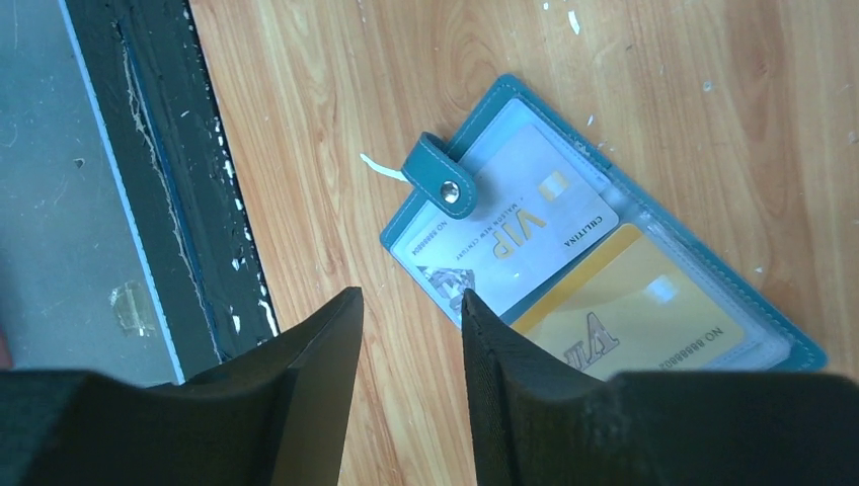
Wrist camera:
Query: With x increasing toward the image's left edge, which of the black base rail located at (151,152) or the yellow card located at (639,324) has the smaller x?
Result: the yellow card
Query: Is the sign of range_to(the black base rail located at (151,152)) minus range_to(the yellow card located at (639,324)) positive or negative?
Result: positive
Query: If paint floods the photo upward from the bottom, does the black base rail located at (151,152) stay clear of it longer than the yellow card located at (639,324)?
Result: yes
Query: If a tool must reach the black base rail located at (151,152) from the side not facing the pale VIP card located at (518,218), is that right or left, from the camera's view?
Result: left
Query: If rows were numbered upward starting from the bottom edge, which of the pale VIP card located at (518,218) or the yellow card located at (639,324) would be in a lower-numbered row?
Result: the yellow card
